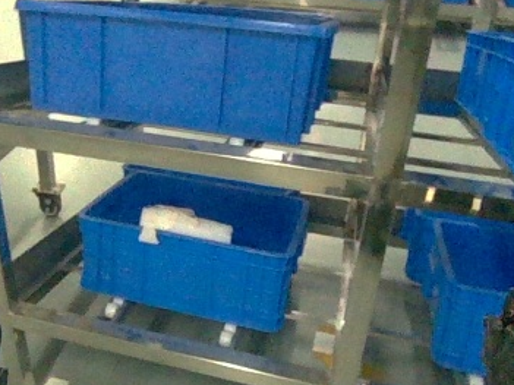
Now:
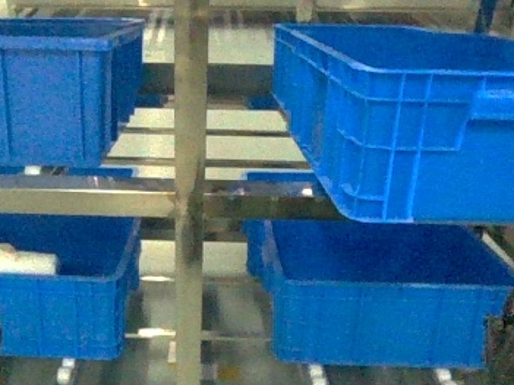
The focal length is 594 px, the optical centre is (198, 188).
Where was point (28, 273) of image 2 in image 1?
[207, 238]
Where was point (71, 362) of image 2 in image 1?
[232, 328]
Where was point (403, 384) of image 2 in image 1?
out of view
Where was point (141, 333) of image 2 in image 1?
[292, 314]
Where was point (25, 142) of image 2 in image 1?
[234, 115]
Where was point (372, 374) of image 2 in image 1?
out of view
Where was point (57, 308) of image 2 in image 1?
[229, 275]
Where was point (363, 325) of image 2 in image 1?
out of view
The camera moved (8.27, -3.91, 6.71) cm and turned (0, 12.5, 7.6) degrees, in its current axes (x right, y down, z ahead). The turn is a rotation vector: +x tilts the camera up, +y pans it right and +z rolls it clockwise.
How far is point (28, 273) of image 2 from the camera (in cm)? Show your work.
Match in image 1: (207, 238)
Lens distortion: small
Without the rotation = (207, 238) rotated by (0, -12.5, -7.6) degrees = (83, 246)
Disparity in x = 83 - 28 = 55 px
Pixels from centre = 83 - 198 = -115 px
Depth = (focal length * move right - pixels from centre * move ahead) / disparity = (594 * 8.27 - (-115) * 6.71) / 55 = (4912.38 - (-771.65)) / 55 = 5684.03 / 55 = 103.3 cm
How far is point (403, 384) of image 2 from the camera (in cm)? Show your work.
Match in image 1: out of view, so can't triangulate
Depth by eye ~ 115.9 cm
